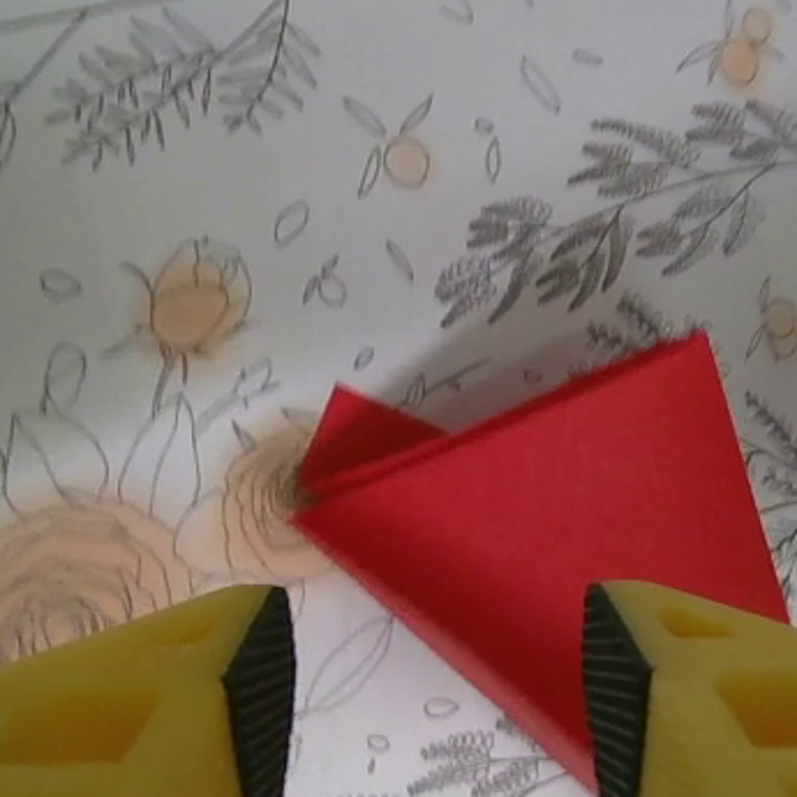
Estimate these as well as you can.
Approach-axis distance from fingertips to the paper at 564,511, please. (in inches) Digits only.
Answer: 2.5
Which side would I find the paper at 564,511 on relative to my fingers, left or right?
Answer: right
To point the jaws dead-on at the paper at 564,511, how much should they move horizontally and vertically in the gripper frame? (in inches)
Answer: 1.0 to the right and 1.5 down
